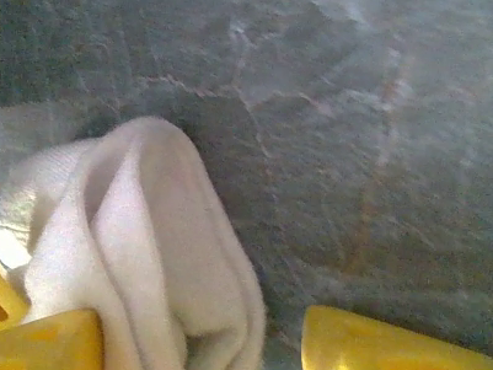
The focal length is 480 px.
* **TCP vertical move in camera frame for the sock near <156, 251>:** up
